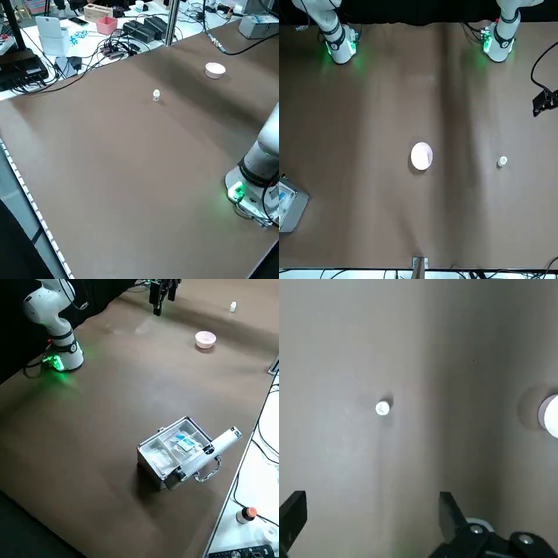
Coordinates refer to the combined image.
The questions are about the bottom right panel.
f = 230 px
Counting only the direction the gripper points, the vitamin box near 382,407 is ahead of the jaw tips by 40.0 cm.
